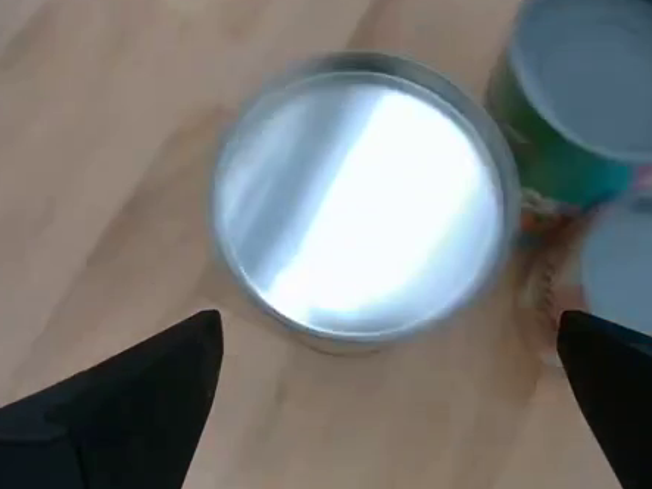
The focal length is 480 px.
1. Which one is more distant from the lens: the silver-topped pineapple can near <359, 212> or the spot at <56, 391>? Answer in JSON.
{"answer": "silver-topped pineapple can near <359, 212>"}
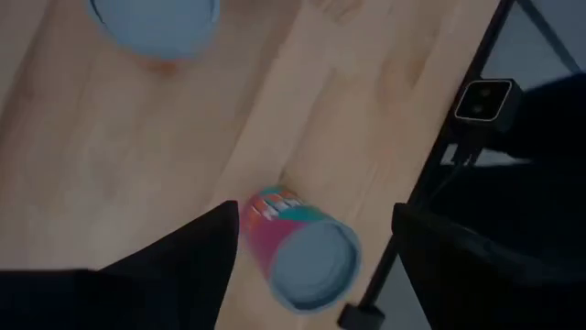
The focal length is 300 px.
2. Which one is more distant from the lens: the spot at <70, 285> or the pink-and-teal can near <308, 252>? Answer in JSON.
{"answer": "pink-and-teal can near <308, 252>"}
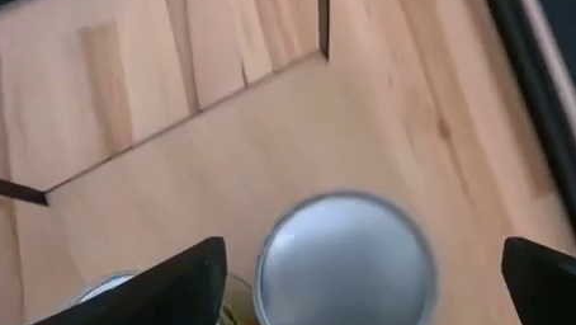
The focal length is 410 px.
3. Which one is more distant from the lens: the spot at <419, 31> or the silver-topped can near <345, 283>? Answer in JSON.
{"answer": "spot at <419, 31>"}
